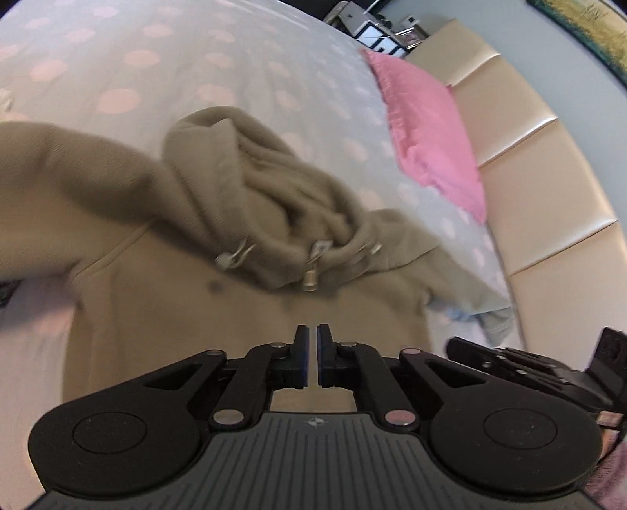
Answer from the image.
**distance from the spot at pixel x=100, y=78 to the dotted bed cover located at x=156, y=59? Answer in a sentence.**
Measured point to point, the spot at pixel x=100, y=78 and the dotted bed cover located at x=156, y=59 are 0.131 m apart.

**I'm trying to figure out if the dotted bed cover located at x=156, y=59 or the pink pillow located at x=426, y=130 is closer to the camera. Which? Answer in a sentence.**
When the dotted bed cover located at x=156, y=59 and the pink pillow located at x=426, y=130 are compared by distance to the camera, the closer is the dotted bed cover.

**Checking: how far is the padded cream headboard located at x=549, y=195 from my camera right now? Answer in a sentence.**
The padded cream headboard located at x=549, y=195 lies at roughly 0.824 m from the camera.

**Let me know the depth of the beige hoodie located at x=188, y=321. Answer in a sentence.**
The beige hoodie located at x=188, y=321 has a depth from the camera of 0.264 m.

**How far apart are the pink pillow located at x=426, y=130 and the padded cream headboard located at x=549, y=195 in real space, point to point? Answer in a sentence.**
As the crow flies, the pink pillow located at x=426, y=130 to the padded cream headboard located at x=549, y=195 is 0.550 m.

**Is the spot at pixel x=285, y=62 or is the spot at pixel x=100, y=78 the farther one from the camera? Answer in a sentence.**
Of the spot at pixel x=285, y=62 and the spot at pixel x=100, y=78, the one sitting further away is the spot at pixel x=285, y=62.

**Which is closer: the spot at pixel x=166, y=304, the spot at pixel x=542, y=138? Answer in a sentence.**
Between the spot at pixel x=166, y=304 and the spot at pixel x=542, y=138, the one closer to the camera is the spot at pixel x=166, y=304.

